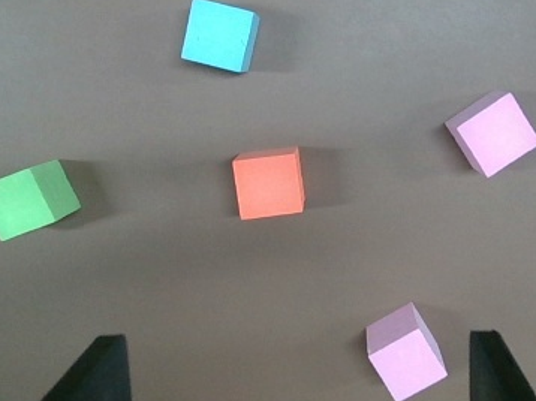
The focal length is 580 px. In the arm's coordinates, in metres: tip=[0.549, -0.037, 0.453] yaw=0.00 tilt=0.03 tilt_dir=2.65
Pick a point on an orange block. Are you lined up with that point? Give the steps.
Orange block: at (270, 190)
Going straight down, the gripper lands at: (335, 141)
Gap right in the image ~ -0.063 m
Gap up in the image ~ -0.040 m
Image right, in the arm's axes = (cos(yaw), sin(yaw)) = (cos(0.00), sin(0.00)) = (1.000, 0.000)
Image up, in the arm's axes = (-sin(yaw), cos(yaw)) = (0.000, 1.000)
Move = gap right * image right + gap up * image up = -0.063 * (1.000, 0.000) + (-0.040) * (0.000, 1.000) = (-0.063, -0.040) m
New position = tip + move = (0.549, -0.037) + (-0.063, -0.040) = (0.486, -0.077) m
Length of the move = sqrt((-0.063)**2 + (-0.040)**2) = 0.075 m
Lined up (within 0.02 m)? 0.075 >= 0.02, so no
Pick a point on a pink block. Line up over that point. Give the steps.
Pink block: at (403, 347)
Going straight down, the gripper lands at: (335, 141)
Gap right in the image ~ 0.067 m
Gap up in the image ~ -0.200 m
Image right, in the arm's axes = (cos(yaw), sin(yaw)) = (cos(0.00), sin(0.00)) = (1.000, 0.000)
Image up, in the arm's axes = (-sin(yaw), cos(yaw)) = (0.000, 1.000)
Move = gap right * image right + gap up * image up = 0.067 * (1.000, 0.000) + (-0.200) * (0.000, 1.000) = (0.067, -0.200) m
New position = tip + move = (0.549, -0.037) + (0.067, -0.200) = (0.616, -0.237) m
Length of the move = sqrt(0.067**2 + (-0.200)**2) = 0.211 m
Lined up to begin with (within 0.02 m)? 0.211 >= 0.02, so no
